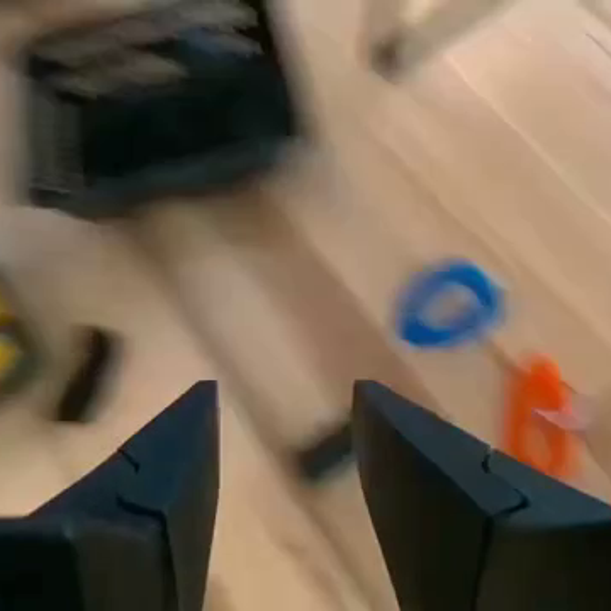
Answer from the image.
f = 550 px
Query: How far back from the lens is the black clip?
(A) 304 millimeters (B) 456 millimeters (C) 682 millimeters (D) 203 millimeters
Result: A
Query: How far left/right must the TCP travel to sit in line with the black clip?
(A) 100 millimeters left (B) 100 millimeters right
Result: A
